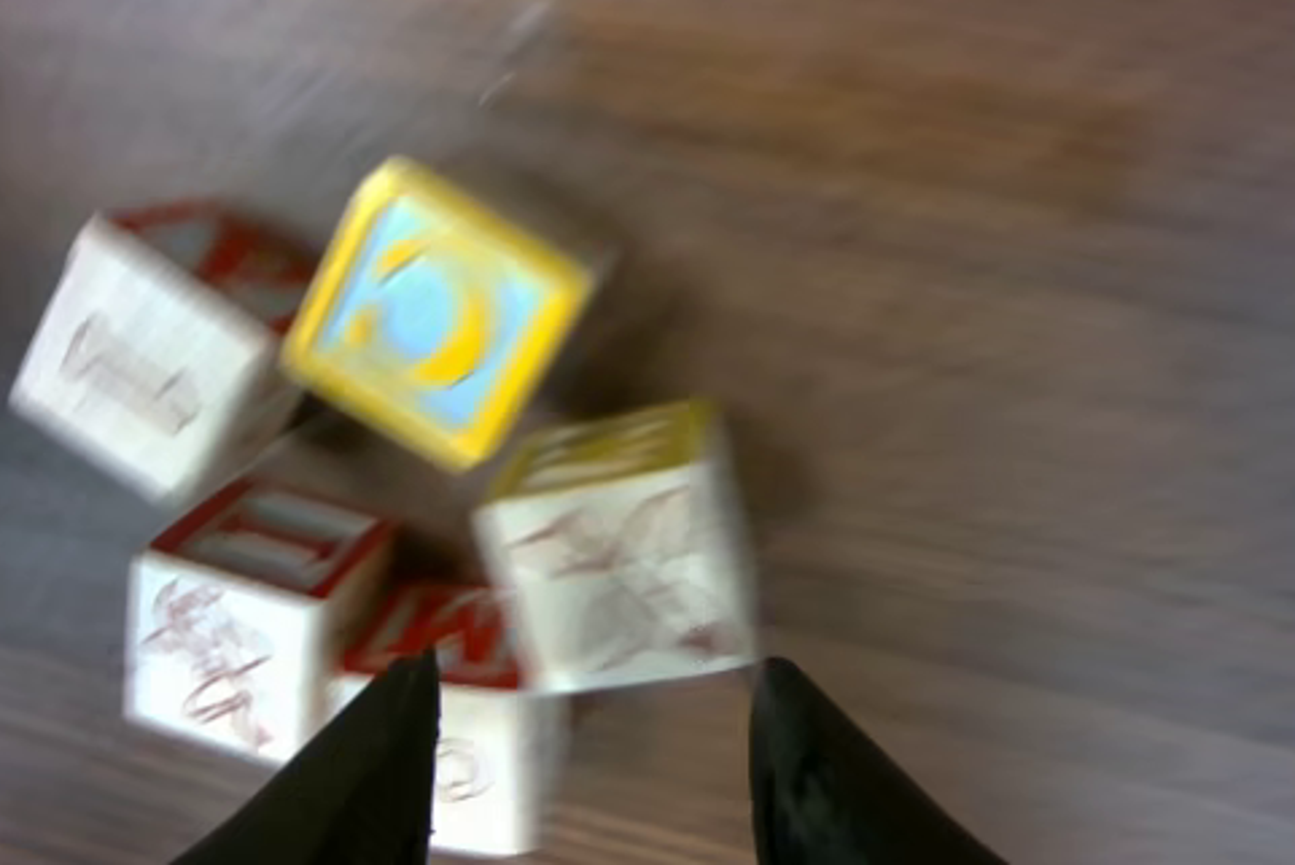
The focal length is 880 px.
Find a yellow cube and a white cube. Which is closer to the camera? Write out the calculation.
Yellow cube: pixel (445, 303), depth ≈ 10.6 cm
White cube: pixel (259, 572), depth ≈ 12.6 cm
Comparison: 10.6 < 12.6
Closer: yellow cube
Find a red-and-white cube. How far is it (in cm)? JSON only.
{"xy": [504, 720], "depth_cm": 12.2}
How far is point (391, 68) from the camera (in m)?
0.128
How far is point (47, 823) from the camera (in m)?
0.185
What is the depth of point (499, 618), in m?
0.140
